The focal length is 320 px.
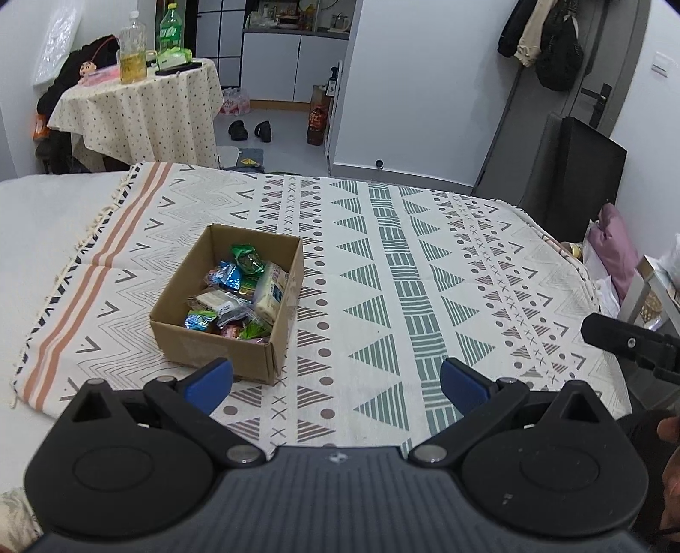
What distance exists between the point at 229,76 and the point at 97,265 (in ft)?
10.145

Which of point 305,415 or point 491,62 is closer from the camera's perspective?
point 305,415

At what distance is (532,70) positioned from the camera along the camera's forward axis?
1.218 meters

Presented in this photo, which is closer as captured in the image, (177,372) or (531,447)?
(531,447)

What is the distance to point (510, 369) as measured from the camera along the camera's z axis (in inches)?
18.31

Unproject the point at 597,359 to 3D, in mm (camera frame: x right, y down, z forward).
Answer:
(533, 167, 483)

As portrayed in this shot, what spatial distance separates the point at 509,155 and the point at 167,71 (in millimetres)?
1681

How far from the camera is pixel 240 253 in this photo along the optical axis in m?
0.469

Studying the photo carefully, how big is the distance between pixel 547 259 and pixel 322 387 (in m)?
0.648

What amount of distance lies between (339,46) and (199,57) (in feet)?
5.005

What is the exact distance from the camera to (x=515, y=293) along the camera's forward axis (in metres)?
0.611

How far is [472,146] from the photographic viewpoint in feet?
5.601

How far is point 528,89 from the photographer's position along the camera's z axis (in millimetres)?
1285

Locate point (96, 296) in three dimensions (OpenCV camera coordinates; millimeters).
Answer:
(-436, 34, 450)

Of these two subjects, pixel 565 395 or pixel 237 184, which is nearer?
pixel 565 395

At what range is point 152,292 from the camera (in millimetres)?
478

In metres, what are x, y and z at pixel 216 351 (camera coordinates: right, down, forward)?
(-0.141, 0.085, 0.338)

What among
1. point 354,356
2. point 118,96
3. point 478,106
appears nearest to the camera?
point 354,356

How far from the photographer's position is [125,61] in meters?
0.593

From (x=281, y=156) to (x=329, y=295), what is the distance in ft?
5.346

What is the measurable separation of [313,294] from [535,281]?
0.516 meters

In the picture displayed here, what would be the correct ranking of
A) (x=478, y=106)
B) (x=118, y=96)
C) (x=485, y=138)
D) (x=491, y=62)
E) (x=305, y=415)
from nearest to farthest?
1. (x=305, y=415)
2. (x=118, y=96)
3. (x=491, y=62)
4. (x=478, y=106)
5. (x=485, y=138)

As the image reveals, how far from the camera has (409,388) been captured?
16.73 inches
